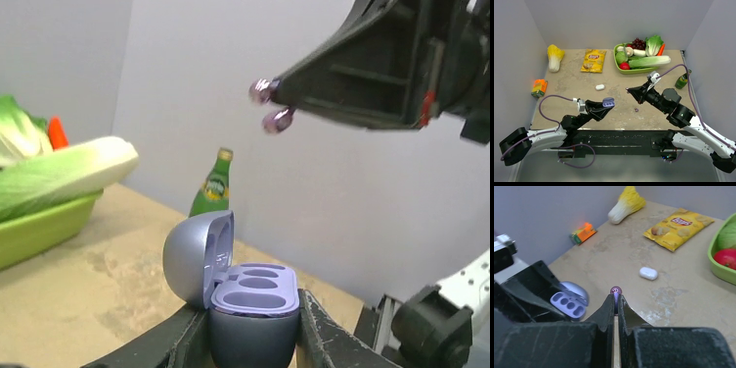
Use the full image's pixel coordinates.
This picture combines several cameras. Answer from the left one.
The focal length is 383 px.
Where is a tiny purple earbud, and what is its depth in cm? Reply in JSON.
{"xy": [274, 120], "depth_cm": 21.5}
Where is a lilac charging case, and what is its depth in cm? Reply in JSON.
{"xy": [250, 329], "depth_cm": 10.6}
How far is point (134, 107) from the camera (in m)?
0.880
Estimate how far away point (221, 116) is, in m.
0.808
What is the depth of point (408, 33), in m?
0.223
